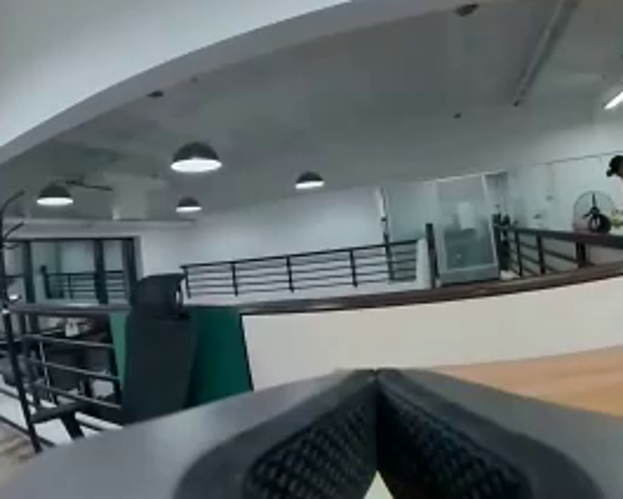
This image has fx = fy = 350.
(1) Depth ordering question: point <233, 74> in front of point <226, 236> relative to the camera?
Solution: Yes
(2) camera to point <332, 62> longer than camera to point <259, 255>?
Solution: No
(3) Tell me whether point <610, 15> is closer to the camera than point <198, 217>.
Solution: Yes
(4) Estimate the distance that separates point <233, 74> and point <610, 15>.
Solution: 3.95 meters
(5) What distance separates point <226, 236> from point <198, 217>?
Solution: 0.69 meters
(6) What is the direct line distance between point <478, 22> and point <259, 255>?
Solution: 5.05 meters
(7) Distance of point <478, 22> from the lens?
Solution: 2.64 meters
